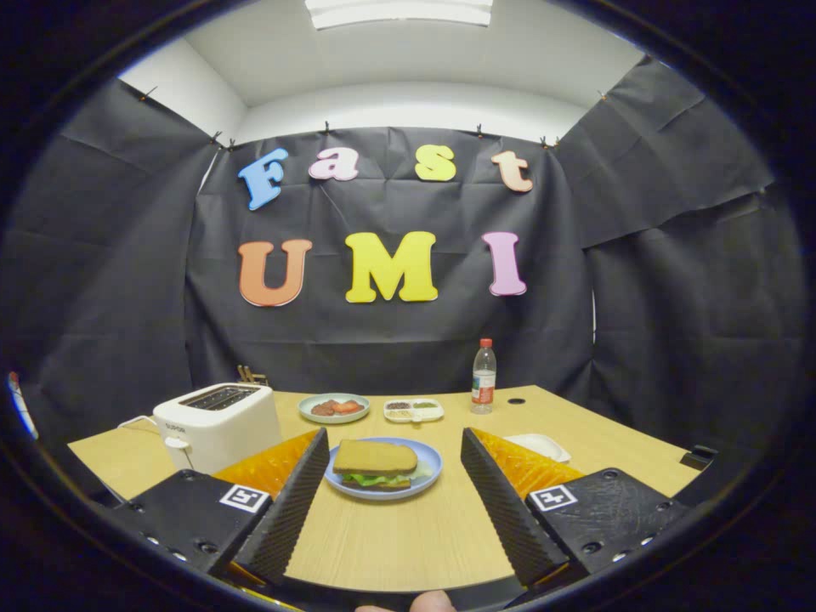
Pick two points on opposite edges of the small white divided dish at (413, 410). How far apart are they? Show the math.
Physical size ≈ 16.6 cm
Edges: (382, 410), (444, 410)
Apparent size = 444 − 382 = 62 px
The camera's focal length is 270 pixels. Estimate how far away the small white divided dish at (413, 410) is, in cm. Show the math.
Distance = focal length × physical size / apparent size = 270 × 16.6 / 62 = 72.3 cm
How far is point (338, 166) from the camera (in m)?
1.030
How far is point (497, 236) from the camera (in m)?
1.057
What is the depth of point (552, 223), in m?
1.051
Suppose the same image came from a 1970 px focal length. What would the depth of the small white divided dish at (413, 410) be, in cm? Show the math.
Distance = focal length × physical size / apparent size = 1970 × 16.6 / 62 = 527.5 cm
